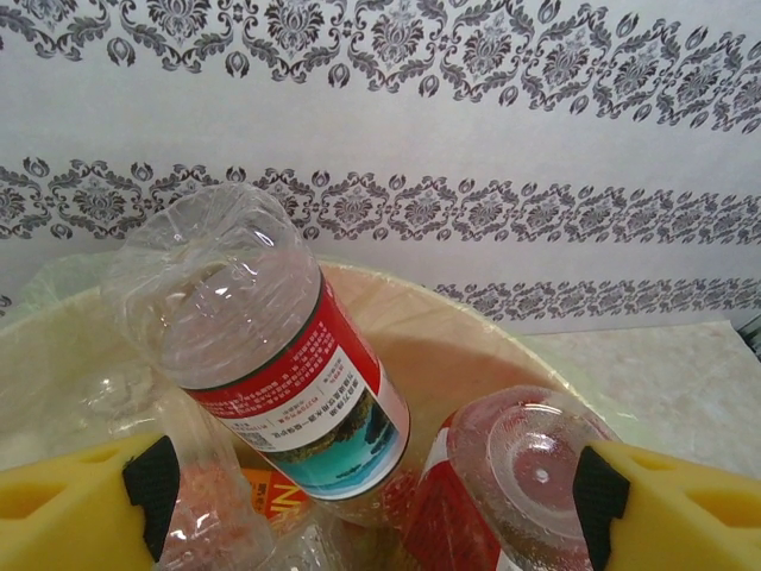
Q: remaining TCP advance to the bottle near (215, 288)? In inches, please.
A: About 2.0 in.
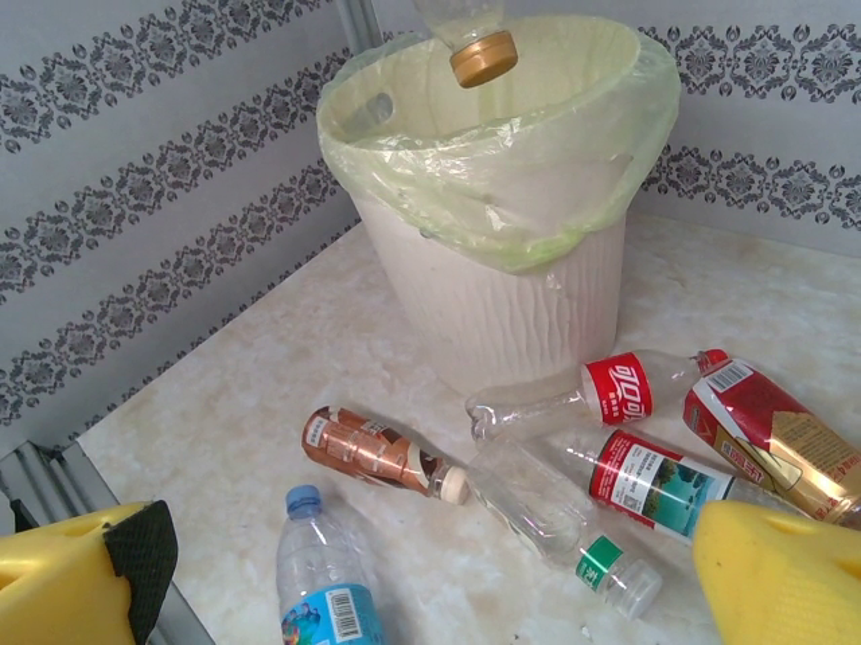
Q: remaining TCP advance to the blue-capped bottle near (327, 604)? In inches, please.
A: About 7.3 in.
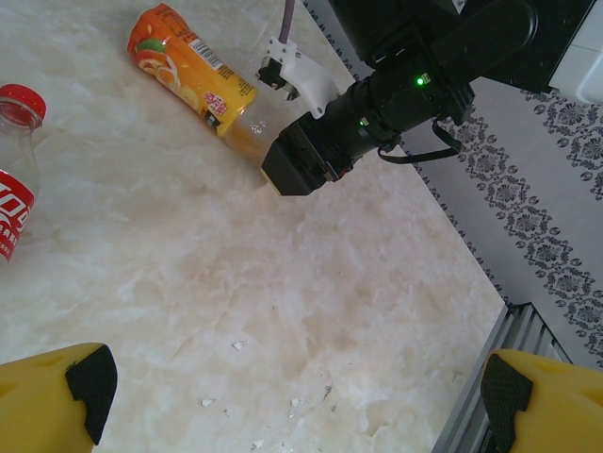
Q: remaining TCP advance to the cap? In inches, please.
A: About 8.0 in.
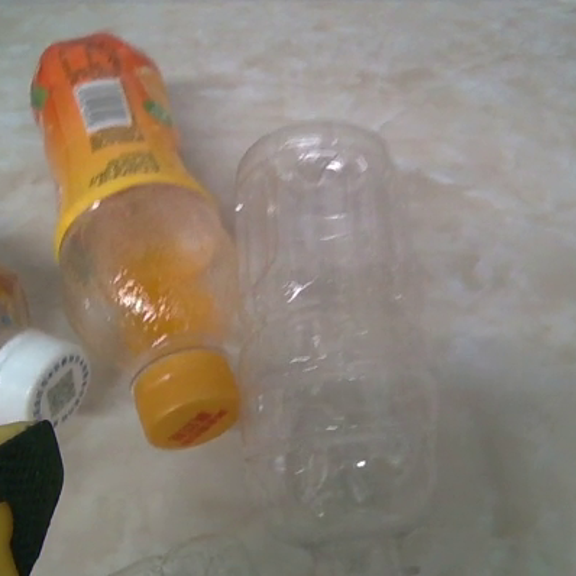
Q: remaining TCP advance to the orange-capped bottle? In inches, please.
A: About 4.1 in.
